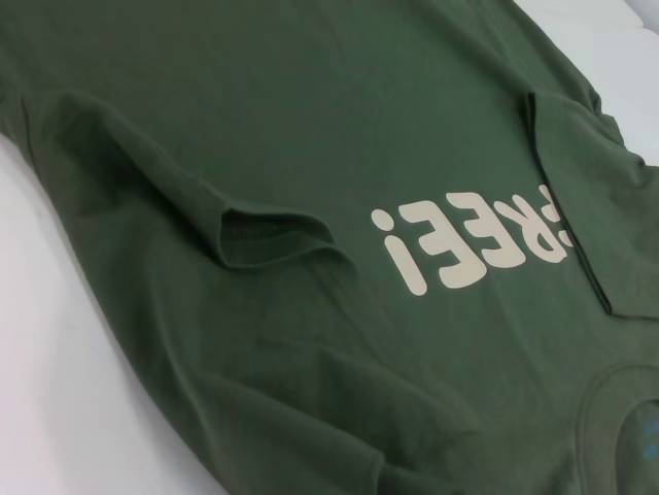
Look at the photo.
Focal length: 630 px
In this image, the depth of the spot at pixel <395, 211> is roughly 33 centimetres.
The spot at pixel <538, 203> has a depth from the camera of 40 centimetres.
The depth of the spot at pixel <638, 390> is 33 centimetres.
From the lens, the spot at pixel <348, 277> is about 28 centimetres away.
The spot at pixel <334, 399> appears at a camera distance of 23 centimetres.
A string stretched from the spot at pixel <638, 390> to the spot at pixel <538, 203> would measure 13 centimetres.
